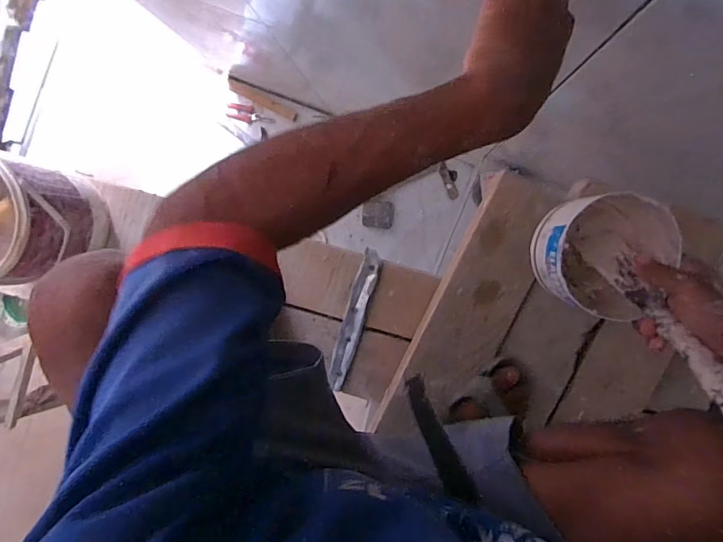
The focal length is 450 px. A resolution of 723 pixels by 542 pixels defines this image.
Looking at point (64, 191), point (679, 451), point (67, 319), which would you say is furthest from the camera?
point (64, 191)

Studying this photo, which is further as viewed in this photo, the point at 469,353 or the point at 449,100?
the point at 469,353

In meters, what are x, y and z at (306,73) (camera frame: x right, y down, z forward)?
(-0.185, -0.661, 1.511)

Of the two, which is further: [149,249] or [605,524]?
[605,524]

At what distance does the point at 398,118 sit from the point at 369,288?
47.6 cm

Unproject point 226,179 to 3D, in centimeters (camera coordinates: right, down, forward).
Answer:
(-8.5, -5.8, 28.4)

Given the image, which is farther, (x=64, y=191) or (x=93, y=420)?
(x=64, y=191)

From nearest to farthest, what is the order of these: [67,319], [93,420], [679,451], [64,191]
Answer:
[93,420]
[67,319]
[679,451]
[64,191]

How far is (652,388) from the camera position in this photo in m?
0.655

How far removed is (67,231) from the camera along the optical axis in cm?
64.4

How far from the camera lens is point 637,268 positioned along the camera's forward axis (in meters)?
0.430

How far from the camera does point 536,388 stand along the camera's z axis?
2.258 ft

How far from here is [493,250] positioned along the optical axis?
0.663 m

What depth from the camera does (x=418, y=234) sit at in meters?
1.436

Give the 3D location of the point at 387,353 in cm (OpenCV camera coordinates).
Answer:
(4.4, 14.0, 76.7)

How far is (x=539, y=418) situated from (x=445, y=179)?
0.953 meters

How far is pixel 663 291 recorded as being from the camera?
1.325 feet

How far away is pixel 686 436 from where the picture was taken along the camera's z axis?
1.218 ft

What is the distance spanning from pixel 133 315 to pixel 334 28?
1493 millimetres

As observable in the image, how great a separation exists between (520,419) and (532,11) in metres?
0.572

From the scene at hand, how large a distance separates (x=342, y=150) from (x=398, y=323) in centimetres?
51.3

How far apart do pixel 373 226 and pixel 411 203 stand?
0.148 metres

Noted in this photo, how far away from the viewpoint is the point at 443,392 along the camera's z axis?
26.86 inches
